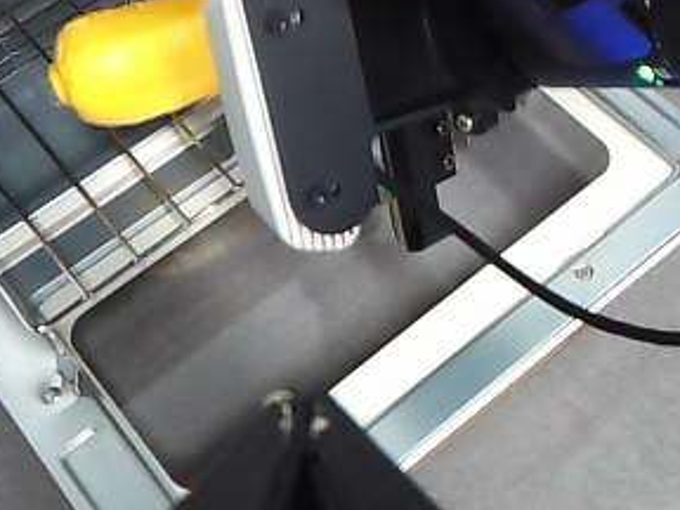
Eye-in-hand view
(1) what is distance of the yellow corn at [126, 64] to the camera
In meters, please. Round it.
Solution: roughly 0.34 meters
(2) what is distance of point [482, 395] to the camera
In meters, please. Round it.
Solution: roughly 0.40 meters
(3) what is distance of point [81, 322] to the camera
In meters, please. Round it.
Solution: roughly 0.46 meters
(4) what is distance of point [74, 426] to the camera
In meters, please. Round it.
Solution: roughly 0.40 meters
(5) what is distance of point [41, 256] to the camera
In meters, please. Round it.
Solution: roughly 0.43 meters
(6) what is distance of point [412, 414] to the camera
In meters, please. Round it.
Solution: roughly 0.39 meters
